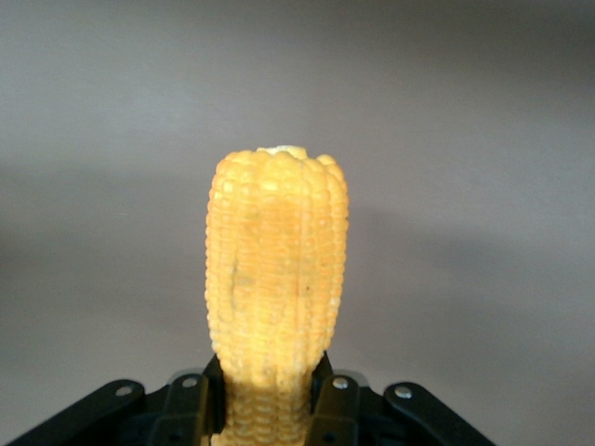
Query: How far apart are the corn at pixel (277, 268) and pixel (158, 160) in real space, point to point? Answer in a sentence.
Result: The estimated distance from pixel (158, 160) to the corn at pixel (277, 268) is 12.0 inches.
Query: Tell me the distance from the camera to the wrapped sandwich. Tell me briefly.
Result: This photo doesn't show any wrapped sandwich.
